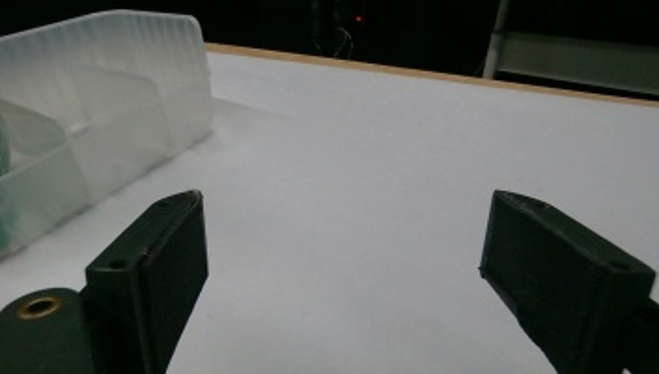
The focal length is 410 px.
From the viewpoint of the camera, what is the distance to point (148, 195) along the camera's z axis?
288 mm

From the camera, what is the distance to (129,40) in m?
0.380

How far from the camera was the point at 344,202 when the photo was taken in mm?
273

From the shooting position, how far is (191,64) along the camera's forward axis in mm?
350

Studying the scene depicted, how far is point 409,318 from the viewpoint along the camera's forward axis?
0.198 meters

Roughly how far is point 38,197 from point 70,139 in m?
0.041

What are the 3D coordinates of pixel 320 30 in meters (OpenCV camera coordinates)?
(-0.044, -0.698, 1.839)

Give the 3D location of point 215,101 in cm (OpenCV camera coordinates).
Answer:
(-11.9, -8.8, 42.0)

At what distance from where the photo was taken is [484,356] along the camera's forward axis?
7.13 inches

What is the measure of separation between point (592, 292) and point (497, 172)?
0.794ft

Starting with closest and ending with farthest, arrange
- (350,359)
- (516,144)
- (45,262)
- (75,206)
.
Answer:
1. (350,359)
2. (45,262)
3. (75,206)
4. (516,144)

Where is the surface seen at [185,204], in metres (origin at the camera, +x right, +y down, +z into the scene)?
(-0.032, 0.004, 0.089)

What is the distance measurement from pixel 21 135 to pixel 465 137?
1.122ft

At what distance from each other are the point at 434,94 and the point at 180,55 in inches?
9.65

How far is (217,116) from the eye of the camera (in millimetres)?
391

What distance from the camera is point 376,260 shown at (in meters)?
0.230

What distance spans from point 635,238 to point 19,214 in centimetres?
36.2

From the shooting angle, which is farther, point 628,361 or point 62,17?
point 62,17

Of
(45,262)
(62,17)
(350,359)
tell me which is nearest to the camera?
(350,359)

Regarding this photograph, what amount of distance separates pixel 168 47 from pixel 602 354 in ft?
1.234

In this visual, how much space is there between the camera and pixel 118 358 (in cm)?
6.7

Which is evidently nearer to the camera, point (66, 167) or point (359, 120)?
point (66, 167)

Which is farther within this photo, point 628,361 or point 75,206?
point 75,206
